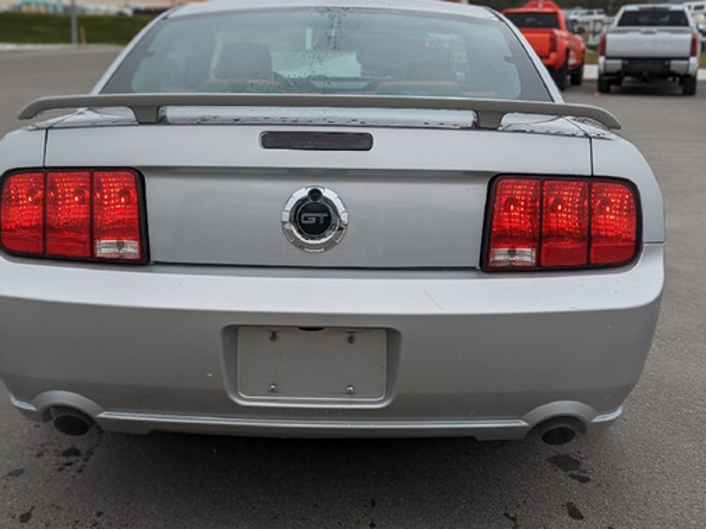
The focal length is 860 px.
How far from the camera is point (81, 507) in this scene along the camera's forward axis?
8.47 feet

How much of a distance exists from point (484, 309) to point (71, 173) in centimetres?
110

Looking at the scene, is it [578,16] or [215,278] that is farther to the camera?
[578,16]

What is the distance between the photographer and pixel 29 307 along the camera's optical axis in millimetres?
2150

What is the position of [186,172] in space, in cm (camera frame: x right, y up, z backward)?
(-42, 23, -214)

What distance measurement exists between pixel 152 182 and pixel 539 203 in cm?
98

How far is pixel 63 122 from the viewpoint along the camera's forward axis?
236 cm

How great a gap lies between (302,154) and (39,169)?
2.28 ft

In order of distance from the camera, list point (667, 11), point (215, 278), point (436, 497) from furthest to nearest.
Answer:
point (667, 11) > point (436, 497) > point (215, 278)

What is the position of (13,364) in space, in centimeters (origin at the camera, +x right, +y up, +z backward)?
(-89, -26, -225)

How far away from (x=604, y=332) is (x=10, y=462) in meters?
1.94

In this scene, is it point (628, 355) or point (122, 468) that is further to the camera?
point (122, 468)

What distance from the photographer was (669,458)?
116 inches

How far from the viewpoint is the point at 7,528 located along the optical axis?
245 centimetres

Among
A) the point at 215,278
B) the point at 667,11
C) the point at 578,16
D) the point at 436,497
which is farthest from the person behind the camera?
the point at 578,16

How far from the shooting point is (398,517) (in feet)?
8.39

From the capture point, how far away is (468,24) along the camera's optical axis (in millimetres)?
3422

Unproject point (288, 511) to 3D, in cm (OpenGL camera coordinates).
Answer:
(-19, -73, -257)

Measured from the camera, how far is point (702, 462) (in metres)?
2.92

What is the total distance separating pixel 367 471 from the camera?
9.28 ft

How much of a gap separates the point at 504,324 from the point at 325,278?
1.47ft

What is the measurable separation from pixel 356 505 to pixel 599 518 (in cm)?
71
